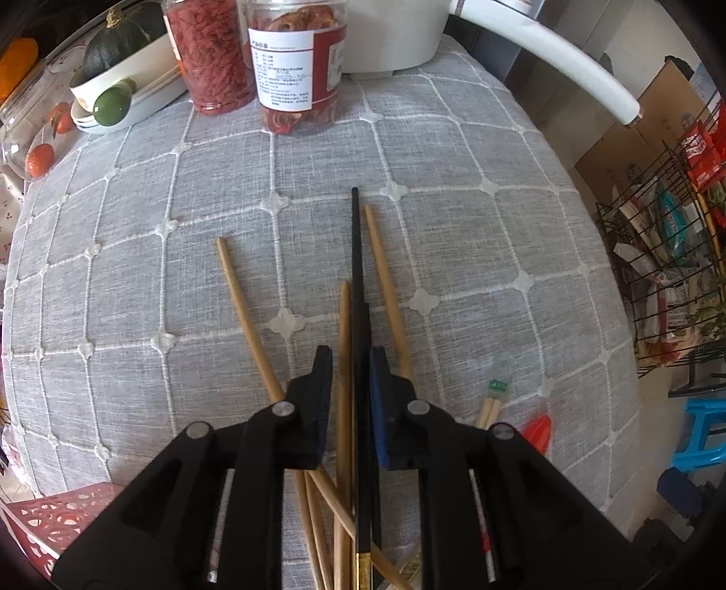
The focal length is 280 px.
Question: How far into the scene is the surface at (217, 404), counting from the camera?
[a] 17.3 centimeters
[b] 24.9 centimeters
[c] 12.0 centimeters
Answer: [c]

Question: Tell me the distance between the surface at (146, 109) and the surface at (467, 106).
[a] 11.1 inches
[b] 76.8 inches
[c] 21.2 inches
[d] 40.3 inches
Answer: [a]

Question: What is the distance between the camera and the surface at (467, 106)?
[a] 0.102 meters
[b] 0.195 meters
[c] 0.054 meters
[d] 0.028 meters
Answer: [b]

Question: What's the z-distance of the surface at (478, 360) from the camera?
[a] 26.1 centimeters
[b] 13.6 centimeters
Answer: [b]

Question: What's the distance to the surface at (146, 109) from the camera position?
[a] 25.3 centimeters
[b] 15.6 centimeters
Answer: [b]

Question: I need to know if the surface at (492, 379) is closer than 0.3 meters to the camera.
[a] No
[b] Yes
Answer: [b]

